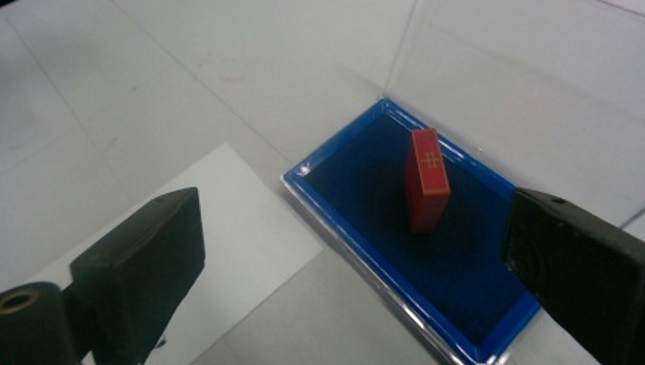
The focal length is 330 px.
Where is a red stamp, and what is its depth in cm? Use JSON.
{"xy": [425, 181], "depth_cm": 13.1}
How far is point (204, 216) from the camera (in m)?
0.202
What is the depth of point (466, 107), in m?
0.219
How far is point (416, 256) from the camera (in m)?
0.158
